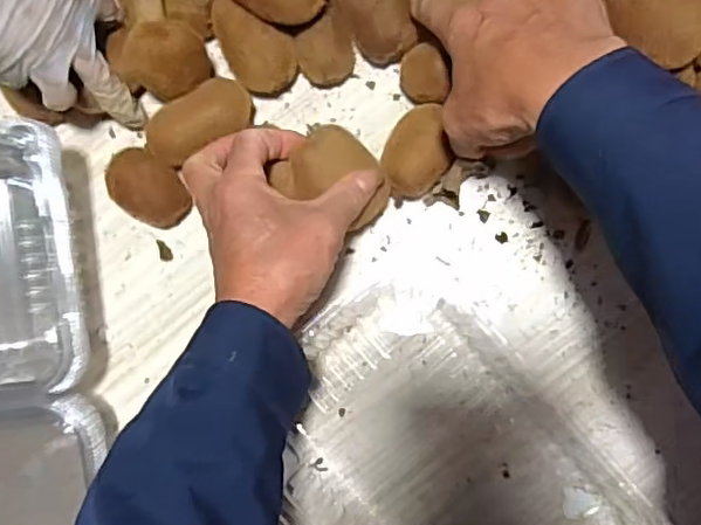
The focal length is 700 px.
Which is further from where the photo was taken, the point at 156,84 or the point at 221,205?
the point at 156,84

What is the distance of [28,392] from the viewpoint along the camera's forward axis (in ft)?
1.474

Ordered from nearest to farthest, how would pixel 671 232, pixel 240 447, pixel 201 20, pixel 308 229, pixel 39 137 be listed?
1. pixel 671 232
2. pixel 240 447
3. pixel 308 229
4. pixel 39 137
5. pixel 201 20

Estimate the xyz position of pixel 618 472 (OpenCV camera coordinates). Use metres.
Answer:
(0.184, 0.144, 0.467)

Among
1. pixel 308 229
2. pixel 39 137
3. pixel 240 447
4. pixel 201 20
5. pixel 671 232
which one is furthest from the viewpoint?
pixel 201 20

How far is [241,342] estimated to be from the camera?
36.2 cm

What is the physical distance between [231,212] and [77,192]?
189 mm

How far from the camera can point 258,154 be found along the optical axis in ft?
1.384

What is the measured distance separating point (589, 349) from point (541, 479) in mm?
97

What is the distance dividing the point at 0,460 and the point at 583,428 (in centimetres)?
42.7

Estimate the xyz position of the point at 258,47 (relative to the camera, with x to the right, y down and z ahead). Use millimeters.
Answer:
(-62, -144, 475)

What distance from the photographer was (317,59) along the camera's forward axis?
0.490 metres

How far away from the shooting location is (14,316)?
51.5 cm

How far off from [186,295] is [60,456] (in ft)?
0.476

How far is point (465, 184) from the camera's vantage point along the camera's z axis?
496mm

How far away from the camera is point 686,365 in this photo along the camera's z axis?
0.294 m

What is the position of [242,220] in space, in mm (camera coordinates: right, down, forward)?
(-60, -23, 394)

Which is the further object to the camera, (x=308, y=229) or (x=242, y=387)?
(x=308, y=229)

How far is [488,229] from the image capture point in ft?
1.617

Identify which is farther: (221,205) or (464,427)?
(464,427)

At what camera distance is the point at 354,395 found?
1.616 ft

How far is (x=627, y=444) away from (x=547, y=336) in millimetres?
93

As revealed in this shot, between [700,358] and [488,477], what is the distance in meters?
0.227
